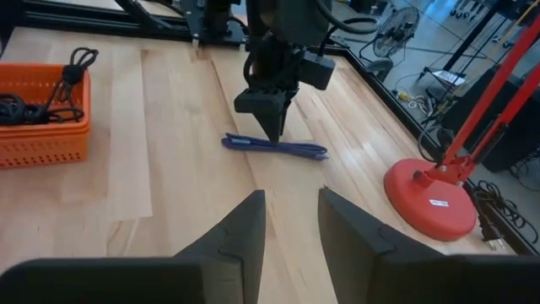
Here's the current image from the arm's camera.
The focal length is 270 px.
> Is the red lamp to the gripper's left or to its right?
right
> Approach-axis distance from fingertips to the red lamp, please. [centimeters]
27.9
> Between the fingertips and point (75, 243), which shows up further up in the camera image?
the fingertips
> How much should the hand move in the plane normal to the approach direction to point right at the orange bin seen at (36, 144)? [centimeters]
left 25.6, down 3.6
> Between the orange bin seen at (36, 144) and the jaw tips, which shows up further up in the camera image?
the orange bin seen at (36, 144)
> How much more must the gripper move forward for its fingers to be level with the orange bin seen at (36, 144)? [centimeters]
17.6
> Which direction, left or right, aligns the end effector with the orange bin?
left
